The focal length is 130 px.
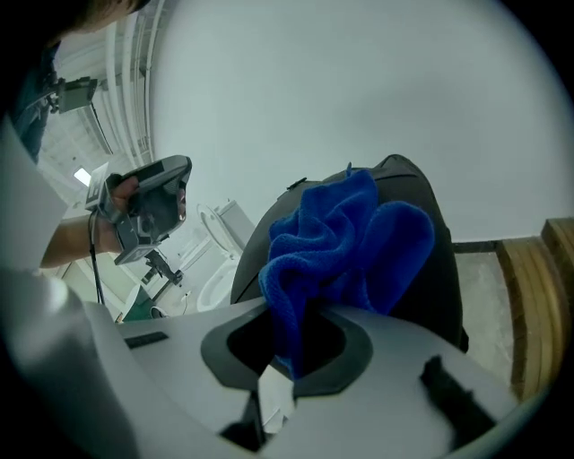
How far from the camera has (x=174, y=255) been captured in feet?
10.162

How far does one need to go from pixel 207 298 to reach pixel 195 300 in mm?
1264

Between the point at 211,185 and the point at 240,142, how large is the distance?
799mm

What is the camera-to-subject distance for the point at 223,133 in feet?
2.672

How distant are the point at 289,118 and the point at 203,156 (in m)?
1.062

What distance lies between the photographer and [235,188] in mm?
1198

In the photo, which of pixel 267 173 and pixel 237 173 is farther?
pixel 237 173

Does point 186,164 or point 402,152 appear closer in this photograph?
point 186,164

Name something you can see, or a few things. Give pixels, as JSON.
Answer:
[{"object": "backpack", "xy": [440, 277]}, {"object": "blue cloth", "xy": [344, 242]}]

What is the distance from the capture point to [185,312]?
1.473 m

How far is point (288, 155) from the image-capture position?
0.711 meters

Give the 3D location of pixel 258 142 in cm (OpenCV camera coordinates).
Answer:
(-18.7, -54.8, 74.4)

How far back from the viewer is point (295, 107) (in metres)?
0.502

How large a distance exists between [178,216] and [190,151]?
5.214 ft

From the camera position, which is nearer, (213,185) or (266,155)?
(266,155)

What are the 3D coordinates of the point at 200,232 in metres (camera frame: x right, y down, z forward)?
(-1.591, 0.045, 2.188)

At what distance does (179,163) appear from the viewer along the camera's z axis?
161mm

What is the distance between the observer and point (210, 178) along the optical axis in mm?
1319
